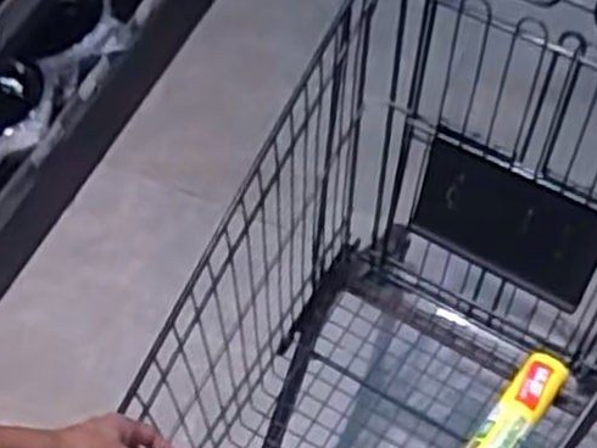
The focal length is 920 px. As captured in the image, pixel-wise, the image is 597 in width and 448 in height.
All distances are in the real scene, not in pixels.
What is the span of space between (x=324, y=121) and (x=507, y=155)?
0.20 meters

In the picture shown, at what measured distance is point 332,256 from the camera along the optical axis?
3.897 ft

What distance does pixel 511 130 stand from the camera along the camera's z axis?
0.98 metres

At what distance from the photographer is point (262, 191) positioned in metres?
0.90

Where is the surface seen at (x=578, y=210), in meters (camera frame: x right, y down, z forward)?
(0.302, -0.016, 0.979)

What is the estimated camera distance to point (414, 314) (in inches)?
48.01

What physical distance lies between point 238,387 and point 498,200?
0.36 metres

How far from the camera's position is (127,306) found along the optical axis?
1.67 meters

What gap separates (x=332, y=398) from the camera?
1.12m

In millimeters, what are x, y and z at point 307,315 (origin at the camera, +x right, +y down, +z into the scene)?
(12, 118, 1179)

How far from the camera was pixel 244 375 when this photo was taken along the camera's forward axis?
1.04m

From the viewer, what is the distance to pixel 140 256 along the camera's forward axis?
1698mm

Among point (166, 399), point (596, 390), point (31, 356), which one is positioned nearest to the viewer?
point (166, 399)

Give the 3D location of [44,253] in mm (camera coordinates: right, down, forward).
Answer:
(-452, 58, 1709)

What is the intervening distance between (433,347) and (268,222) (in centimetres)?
34.8

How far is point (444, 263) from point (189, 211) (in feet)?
2.16

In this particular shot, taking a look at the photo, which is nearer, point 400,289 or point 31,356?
point 400,289

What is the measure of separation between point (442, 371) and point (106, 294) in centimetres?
74.9

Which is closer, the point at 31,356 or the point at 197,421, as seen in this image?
the point at 197,421

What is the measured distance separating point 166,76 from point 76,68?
0.28 m

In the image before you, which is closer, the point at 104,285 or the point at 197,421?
the point at 197,421

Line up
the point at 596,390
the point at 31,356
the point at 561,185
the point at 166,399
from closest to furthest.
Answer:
the point at 166,399 → the point at 561,185 → the point at 596,390 → the point at 31,356

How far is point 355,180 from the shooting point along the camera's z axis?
3.896 ft
